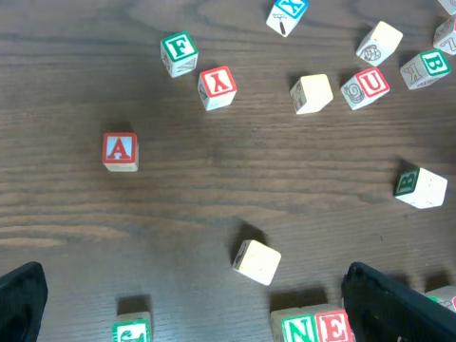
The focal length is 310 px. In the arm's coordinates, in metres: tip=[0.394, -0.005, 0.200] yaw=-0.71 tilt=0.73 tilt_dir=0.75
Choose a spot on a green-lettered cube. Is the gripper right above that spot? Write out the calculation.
Green-lettered cube: at (421, 186)
Where the gripper would land: (169, 265)
Gap right in the image ≈ 0.245 m
Gap up in the image ≈ 0.076 m
Image right, in the arm's axes = (cos(yaw), sin(yaw)) = (cos(-0.71), sin(-0.71)) = (0.758, -0.652)
Image up, in the arm's axes = (-sin(yaw), cos(yaw)) = (0.652, 0.758)
Move = gap right × image right + gap up × image up = 0.245 × (0.758, -0.652) + 0.076 × (0.652, 0.758) = (0.235, -0.102) m
Goal = tip + move = (0.394, -0.005) + (0.235, -0.102) = (0.629, -0.107) m
Distance to move = √(0.235² + (-0.102)²) = 0.256 m
Lined up (within 0.02 m)? 0.256 ≥ 0.02, so no
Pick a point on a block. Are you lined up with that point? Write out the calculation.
Block: at (381, 42)
Where the gripper would land: (169, 265)
Gap right in the image ≈ 0.228 m
Gap up in the image ≈ 0.241 m
Image right, in the arm's axes = (cos(yaw), sin(yaw)) = (cos(-0.71), sin(-0.71)) = (0.758, -0.652)
Image up, in the arm's axes = (-sin(yaw), cos(yaw)) = (0.652, 0.758)
Move = gap right × image right + gap up × image up = 0.228 × (0.758, -0.652) + 0.241 × (0.652, 0.758) = (0.330, 0.034) m
Goal = tip + move = (0.394, -0.005) + (0.330, 0.034) = (0.724, 0.029) m
Distance to move = √(0.330² + 0.034²) = 0.332 m
Lined up (within 0.02 m)? 0.332 ≥ 0.02, so no
